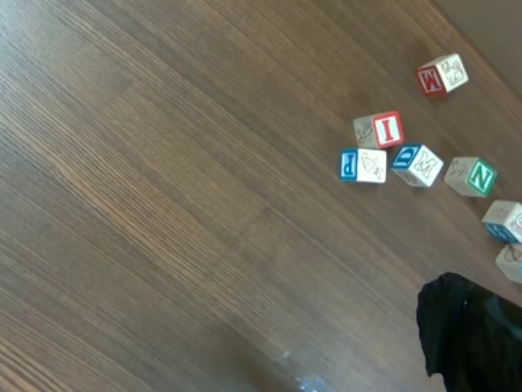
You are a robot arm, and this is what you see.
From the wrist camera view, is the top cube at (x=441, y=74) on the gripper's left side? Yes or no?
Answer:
No
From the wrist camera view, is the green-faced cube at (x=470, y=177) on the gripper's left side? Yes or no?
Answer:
No
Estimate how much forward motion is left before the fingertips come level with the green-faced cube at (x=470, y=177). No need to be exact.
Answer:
32 centimetres
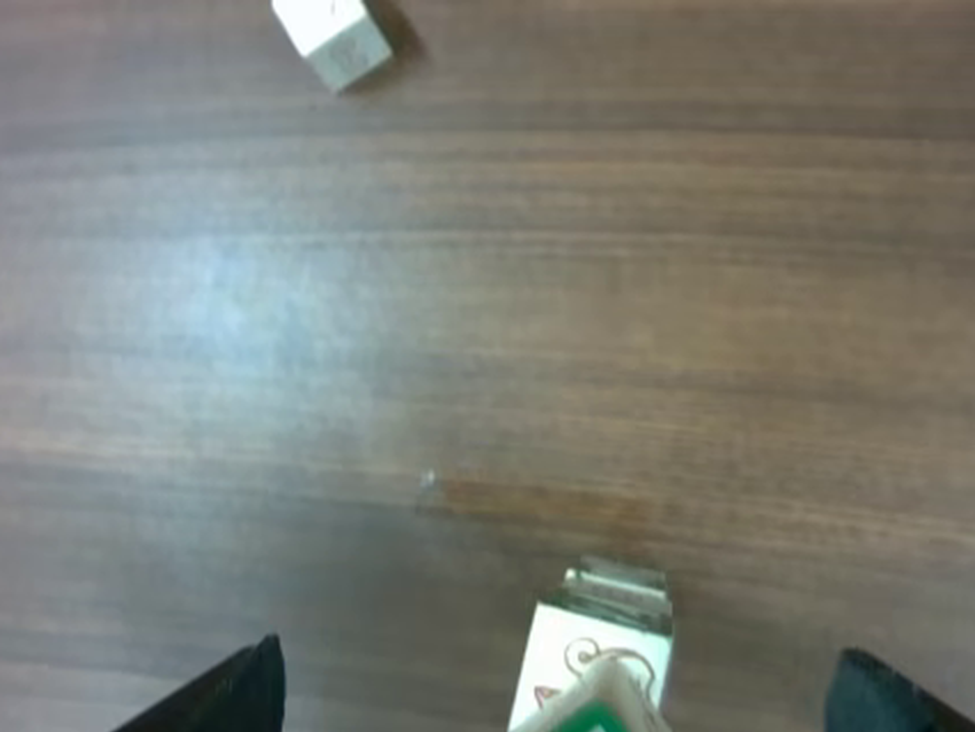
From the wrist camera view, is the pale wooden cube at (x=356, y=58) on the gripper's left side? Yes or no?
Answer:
Yes
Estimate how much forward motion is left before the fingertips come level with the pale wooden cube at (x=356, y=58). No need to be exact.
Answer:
27 centimetres
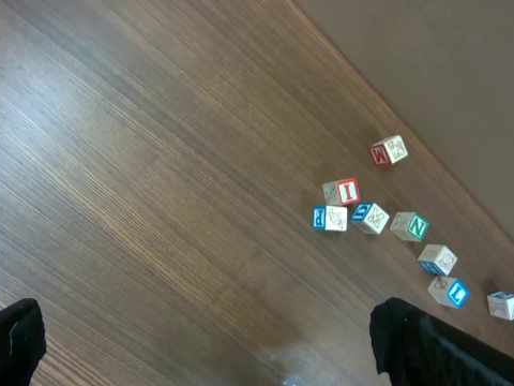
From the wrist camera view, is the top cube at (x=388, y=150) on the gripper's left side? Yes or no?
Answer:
No
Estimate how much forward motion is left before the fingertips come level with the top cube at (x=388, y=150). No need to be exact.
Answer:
37 centimetres
